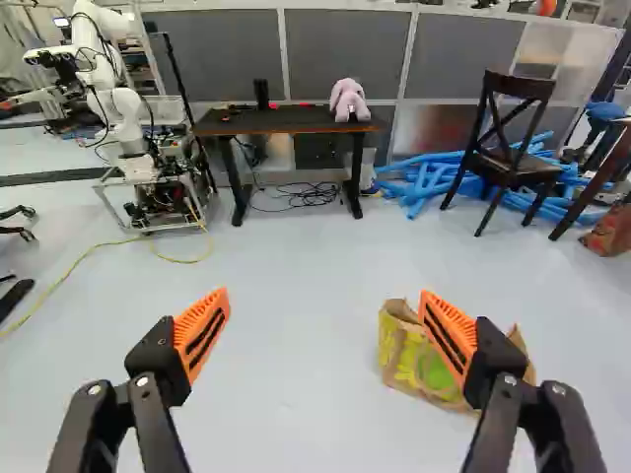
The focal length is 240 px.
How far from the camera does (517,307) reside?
46.25 inches

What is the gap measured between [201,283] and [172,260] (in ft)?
0.980

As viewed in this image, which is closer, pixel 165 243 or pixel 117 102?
pixel 117 102

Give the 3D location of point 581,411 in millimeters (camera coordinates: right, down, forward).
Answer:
(103, 67, 89)

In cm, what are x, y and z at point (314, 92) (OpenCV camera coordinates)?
(-8.0, -118.5, 180.2)

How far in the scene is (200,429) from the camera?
0.786m

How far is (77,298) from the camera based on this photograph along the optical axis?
1181mm

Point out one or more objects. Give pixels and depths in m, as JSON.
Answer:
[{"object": "dark tabletop", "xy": [287, 120], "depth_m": 1.403}, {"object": "pink plush toy", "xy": [350, 99], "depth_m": 1.300}]

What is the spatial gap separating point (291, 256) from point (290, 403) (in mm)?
781

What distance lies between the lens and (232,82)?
66.64 inches

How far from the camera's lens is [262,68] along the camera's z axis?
5.475 ft

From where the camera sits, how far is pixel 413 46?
1.676 m

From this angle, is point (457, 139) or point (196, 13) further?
point (457, 139)

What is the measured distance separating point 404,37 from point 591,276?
1.959m

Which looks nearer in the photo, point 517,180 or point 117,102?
point 117,102

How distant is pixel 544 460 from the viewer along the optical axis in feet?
0.290

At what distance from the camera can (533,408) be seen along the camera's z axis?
0.100 m

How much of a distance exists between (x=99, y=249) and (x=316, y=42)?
1.997 meters
